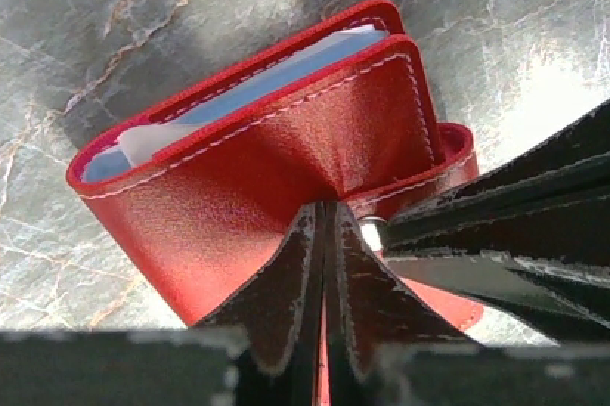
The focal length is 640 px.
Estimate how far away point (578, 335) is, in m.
0.129
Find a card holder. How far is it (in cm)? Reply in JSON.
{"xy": [334, 136], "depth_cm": 13.7}
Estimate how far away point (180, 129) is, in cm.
12.7
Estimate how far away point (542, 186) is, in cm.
11.1
